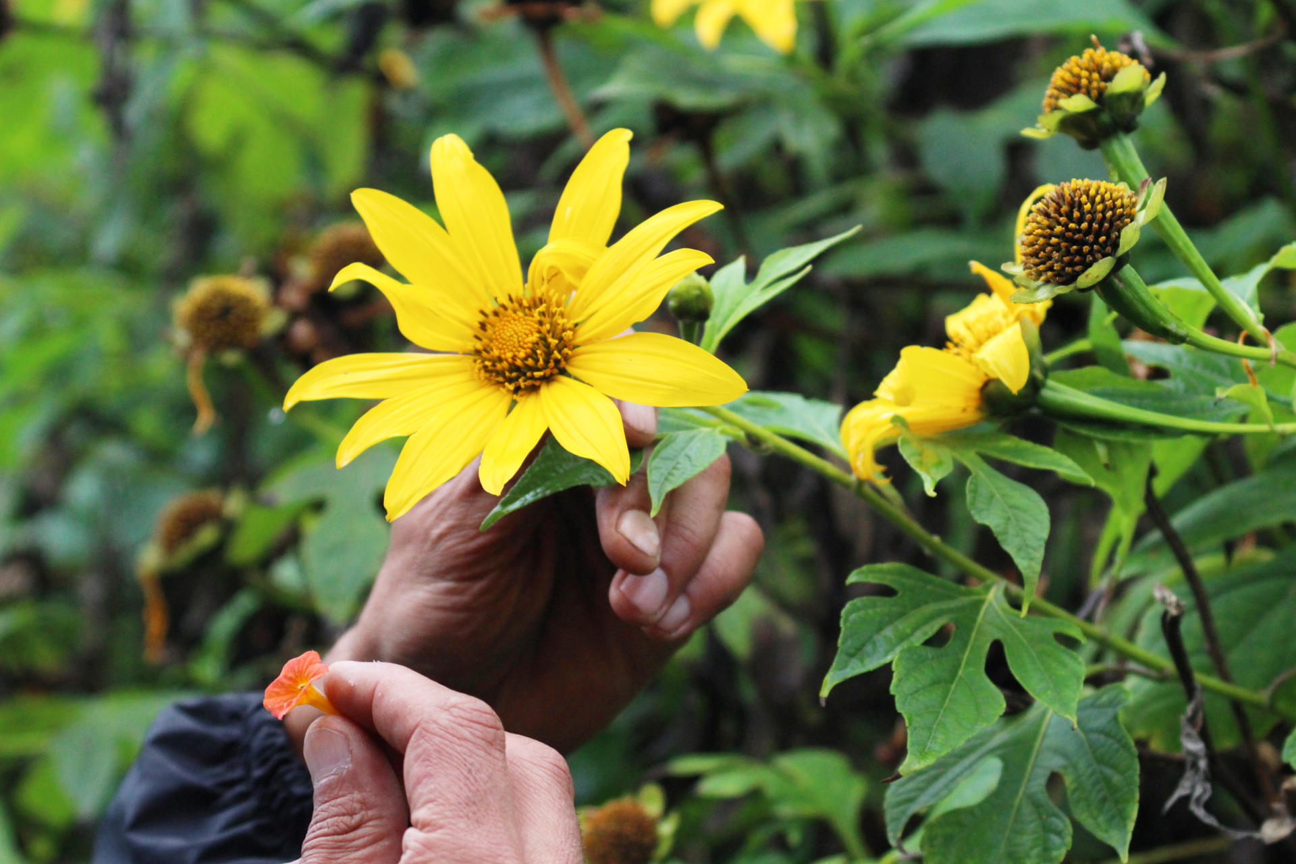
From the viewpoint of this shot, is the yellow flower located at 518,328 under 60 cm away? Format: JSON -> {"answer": true}
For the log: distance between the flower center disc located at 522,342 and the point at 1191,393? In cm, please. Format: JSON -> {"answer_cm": 16.8}
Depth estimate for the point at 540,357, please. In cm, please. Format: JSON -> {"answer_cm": 35.7}
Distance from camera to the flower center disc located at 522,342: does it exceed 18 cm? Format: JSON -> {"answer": true}
